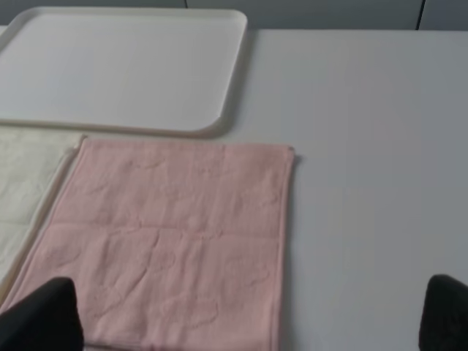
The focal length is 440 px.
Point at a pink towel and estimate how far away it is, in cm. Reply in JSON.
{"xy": [176, 237], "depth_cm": 41.4}
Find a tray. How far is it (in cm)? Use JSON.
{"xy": [125, 69], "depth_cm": 57.6}
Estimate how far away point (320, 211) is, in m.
0.423
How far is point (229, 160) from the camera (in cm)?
46.7
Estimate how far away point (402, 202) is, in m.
0.425
